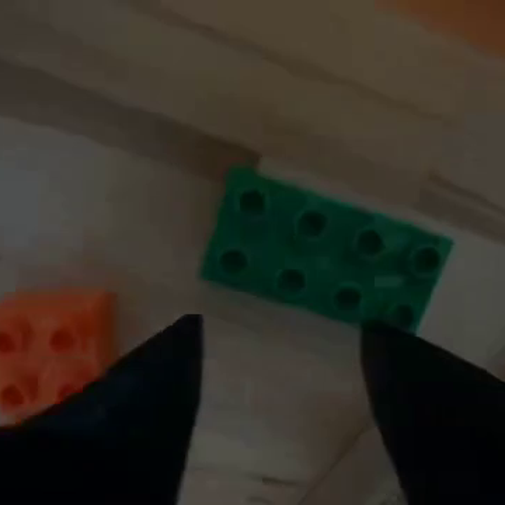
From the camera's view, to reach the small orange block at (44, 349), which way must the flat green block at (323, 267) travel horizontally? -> left
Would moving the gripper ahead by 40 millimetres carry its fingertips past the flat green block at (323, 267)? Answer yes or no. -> Yes.
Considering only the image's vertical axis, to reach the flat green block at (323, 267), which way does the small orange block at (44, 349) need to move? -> up
